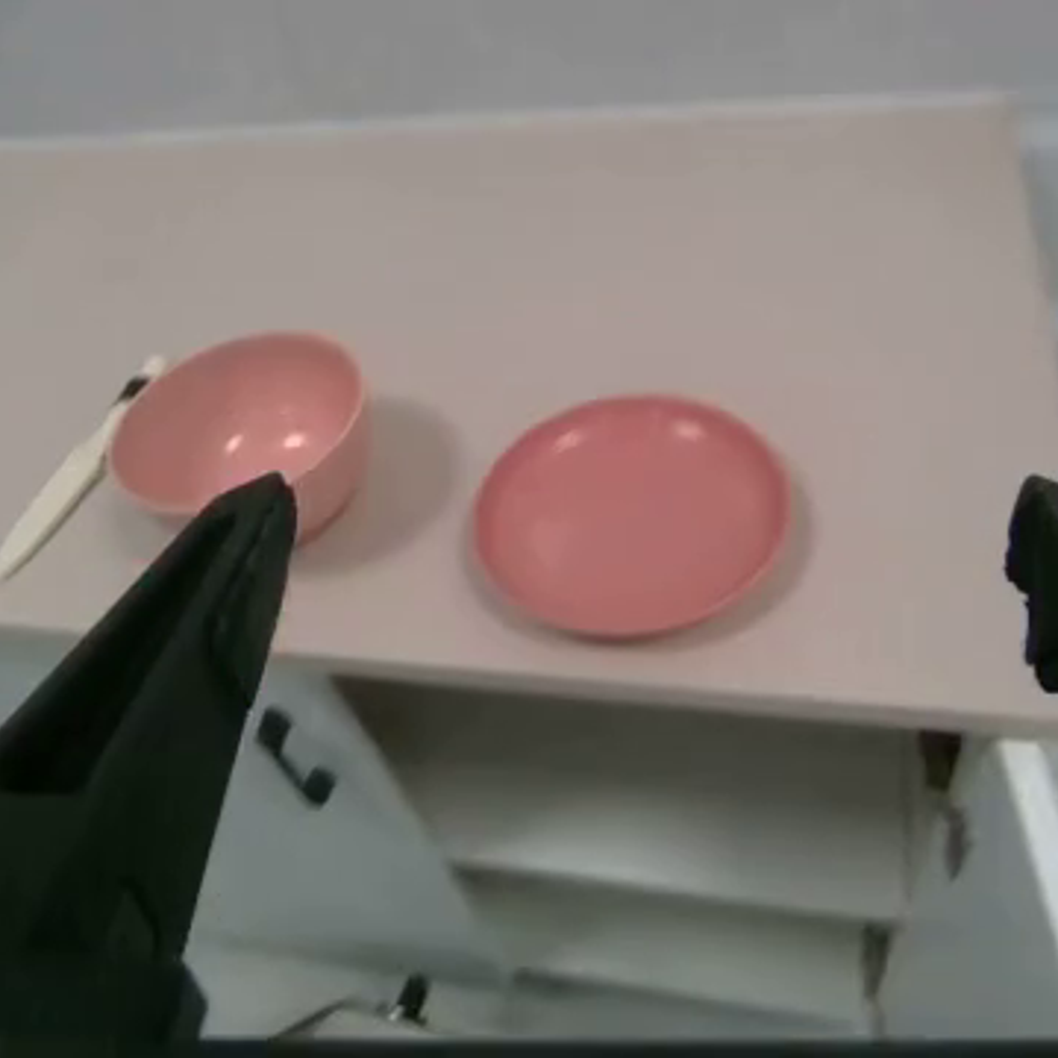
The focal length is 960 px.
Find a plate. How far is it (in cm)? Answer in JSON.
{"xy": [633, 515], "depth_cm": 53.5}
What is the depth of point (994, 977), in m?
0.47
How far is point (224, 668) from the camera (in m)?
0.10
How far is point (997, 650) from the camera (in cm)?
44.3
